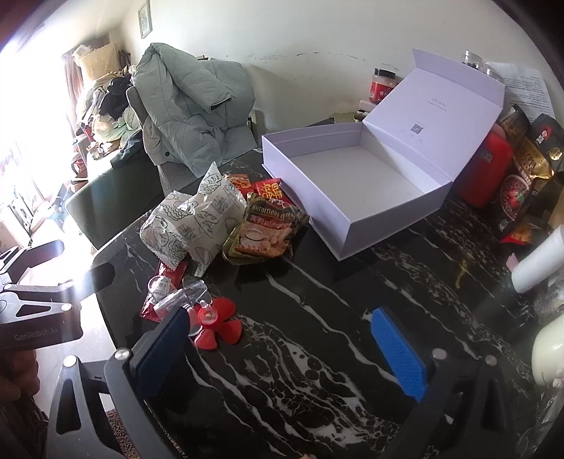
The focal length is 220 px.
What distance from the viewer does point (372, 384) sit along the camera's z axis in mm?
151

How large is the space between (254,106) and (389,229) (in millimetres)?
904

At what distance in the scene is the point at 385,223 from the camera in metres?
0.221

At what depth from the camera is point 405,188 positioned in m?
0.316

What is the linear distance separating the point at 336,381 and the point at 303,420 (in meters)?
0.045

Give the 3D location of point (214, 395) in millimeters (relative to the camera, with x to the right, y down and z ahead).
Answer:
(-57, 132, 150)

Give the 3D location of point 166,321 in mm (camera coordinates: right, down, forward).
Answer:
(-54, 36, 88)

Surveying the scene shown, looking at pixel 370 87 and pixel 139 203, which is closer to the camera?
pixel 370 87

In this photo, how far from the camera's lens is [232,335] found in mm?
184

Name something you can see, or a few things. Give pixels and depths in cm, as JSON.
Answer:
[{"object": "glossy black marble table", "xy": [317, 335], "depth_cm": 18.5}, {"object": "open white cardboard box", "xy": [356, 184], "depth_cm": 31.9}]

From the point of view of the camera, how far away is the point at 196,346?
178 mm

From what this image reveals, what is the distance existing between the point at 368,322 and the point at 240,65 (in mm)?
1029

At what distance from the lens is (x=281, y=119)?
806mm

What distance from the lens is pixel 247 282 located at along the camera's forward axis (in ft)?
0.727

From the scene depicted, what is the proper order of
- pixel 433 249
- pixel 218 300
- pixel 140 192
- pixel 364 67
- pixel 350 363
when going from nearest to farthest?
pixel 350 363, pixel 218 300, pixel 433 249, pixel 364 67, pixel 140 192

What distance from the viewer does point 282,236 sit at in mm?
215

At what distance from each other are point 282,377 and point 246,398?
3.7 centimetres

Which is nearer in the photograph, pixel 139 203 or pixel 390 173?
pixel 390 173
